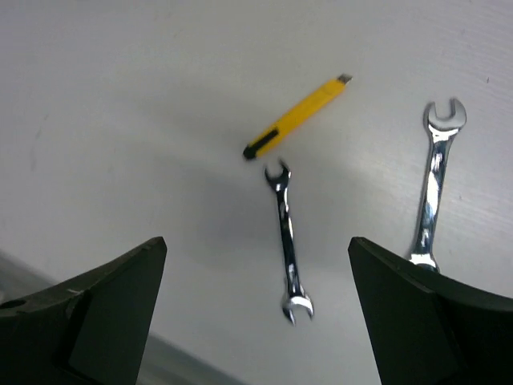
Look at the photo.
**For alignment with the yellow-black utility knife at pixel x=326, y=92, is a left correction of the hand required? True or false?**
false

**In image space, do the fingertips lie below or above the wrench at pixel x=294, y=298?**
above

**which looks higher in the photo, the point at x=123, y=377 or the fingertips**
the fingertips

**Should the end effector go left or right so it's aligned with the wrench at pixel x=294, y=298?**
right

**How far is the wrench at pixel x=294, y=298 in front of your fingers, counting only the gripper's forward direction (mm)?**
40 millimetres

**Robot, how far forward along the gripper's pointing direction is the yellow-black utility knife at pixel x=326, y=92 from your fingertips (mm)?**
159 millimetres

